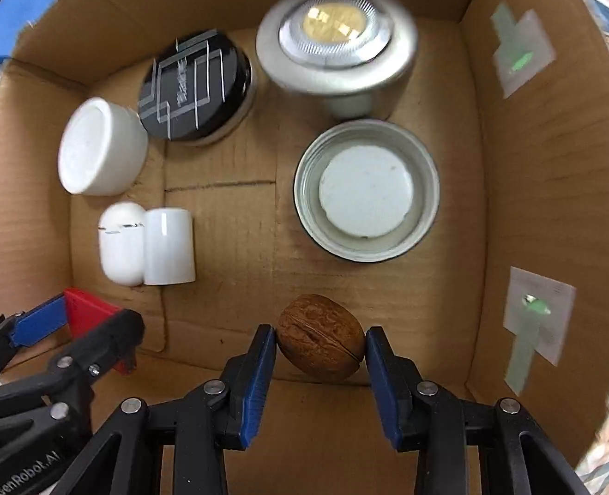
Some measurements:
Give me the depth of pixel (360, 244). Measure in cm.
Its depth is about 12.4 centimetres.

Check if pixel (518, 238) is closer to camera than pixel (249, 95).
Yes.

Depth of pixel (486, 115) from the viewer? Measure in cm.
12.1 centimetres or so.

From where the camera stands, is pixel (446, 209) or pixel (513, 265) closer?
Pixel (513, 265), by the look of it.

I'd like the distance from the camera to pixel (343, 354). Measure in cm.
Pixel (343, 354) sits about 10.5 centimetres away.

